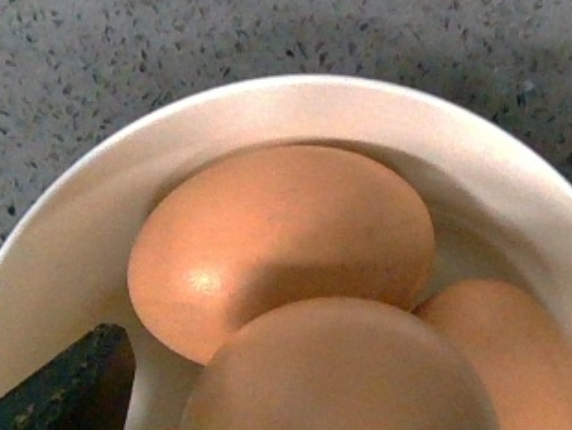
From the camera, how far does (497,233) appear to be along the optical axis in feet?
0.458

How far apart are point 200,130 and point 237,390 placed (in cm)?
5.3

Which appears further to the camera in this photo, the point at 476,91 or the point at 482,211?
the point at 476,91

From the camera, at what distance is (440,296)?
13.7cm

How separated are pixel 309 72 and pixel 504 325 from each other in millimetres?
79

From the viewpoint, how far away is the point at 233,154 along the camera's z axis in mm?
136

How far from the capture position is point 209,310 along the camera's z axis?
13.0 centimetres

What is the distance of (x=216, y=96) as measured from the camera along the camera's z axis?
0.415 feet

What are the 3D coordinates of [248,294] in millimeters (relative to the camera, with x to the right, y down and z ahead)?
(-6, 13, 127)

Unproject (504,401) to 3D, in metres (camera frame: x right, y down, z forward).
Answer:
(0.036, 0.031, 0.121)

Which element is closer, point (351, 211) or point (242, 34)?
point (351, 211)

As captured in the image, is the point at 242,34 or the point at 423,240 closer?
the point at 423,240

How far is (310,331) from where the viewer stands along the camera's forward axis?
9.4 centimetres

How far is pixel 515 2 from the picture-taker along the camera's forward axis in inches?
6.82

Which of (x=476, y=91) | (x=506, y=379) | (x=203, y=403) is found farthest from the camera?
(x=476, y=91)

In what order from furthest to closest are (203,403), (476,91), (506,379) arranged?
(476,91) > (506,379) > (203,403)

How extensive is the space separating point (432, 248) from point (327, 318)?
1.88 inches

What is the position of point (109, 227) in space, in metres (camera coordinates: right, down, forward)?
(-0.031, 0.002, 0.136)

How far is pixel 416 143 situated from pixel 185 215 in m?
0.043

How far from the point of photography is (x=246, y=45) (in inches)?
6.99

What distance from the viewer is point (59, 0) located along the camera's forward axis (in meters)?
0.184

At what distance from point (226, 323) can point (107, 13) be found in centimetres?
9.2
